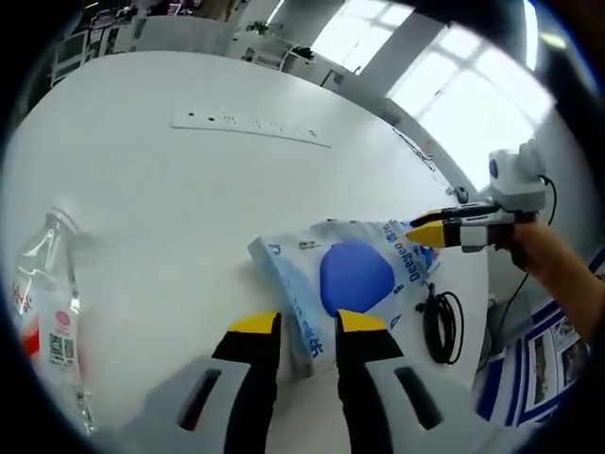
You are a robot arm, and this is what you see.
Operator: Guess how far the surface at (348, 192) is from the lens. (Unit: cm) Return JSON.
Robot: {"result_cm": 29.4}
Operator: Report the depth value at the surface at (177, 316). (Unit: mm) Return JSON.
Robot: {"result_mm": 99}
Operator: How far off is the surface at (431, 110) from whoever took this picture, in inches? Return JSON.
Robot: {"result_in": 70.1}
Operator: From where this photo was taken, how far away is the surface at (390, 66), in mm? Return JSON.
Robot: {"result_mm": 1946}
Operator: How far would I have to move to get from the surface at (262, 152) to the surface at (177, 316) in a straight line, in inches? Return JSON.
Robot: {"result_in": 8.4}
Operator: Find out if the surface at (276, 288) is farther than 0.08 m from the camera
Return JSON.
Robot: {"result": true}
